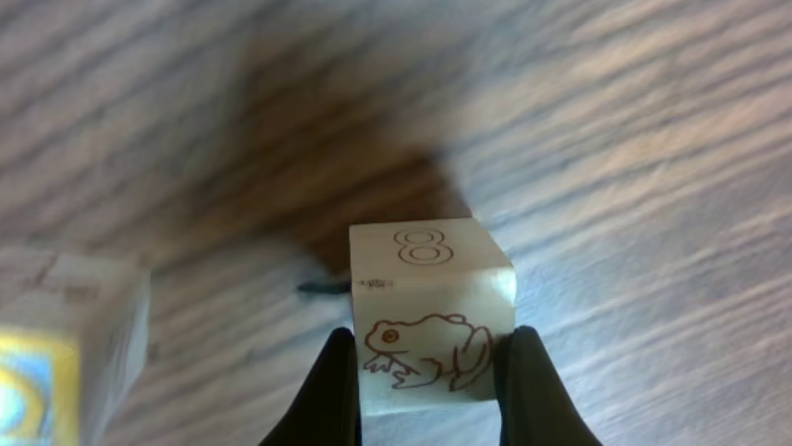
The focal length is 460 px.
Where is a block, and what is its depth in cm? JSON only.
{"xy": [433, 287], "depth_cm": 8.7}
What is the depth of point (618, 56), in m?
0.106
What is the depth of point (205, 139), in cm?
9.8
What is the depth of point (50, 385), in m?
0.076
